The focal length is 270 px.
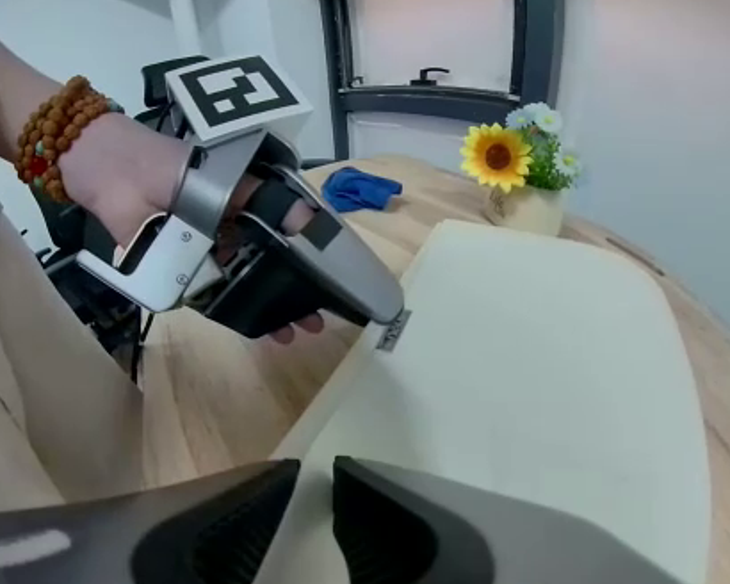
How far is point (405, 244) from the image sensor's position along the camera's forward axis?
0.364m

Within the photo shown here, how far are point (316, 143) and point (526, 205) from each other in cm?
117.4

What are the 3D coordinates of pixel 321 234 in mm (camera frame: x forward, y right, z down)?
(137, -22, -30)

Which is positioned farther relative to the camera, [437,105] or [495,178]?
[437,105]

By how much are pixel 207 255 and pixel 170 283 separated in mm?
25

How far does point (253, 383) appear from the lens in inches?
7.59

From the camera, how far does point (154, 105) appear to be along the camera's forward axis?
27.45 inches

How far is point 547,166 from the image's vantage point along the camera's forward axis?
0.309 m

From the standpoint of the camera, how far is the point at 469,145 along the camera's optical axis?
0.354 m

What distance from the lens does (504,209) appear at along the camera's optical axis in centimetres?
38.4

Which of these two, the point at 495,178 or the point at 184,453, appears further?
the point at 495,178

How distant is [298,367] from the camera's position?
0.681 feet

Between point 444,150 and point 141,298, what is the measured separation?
1096 mm

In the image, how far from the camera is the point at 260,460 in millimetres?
146

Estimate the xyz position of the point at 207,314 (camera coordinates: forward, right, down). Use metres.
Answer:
(0.163, -0.108, 0.013)

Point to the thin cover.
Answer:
[551, 369]

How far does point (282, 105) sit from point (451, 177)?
56.4cm
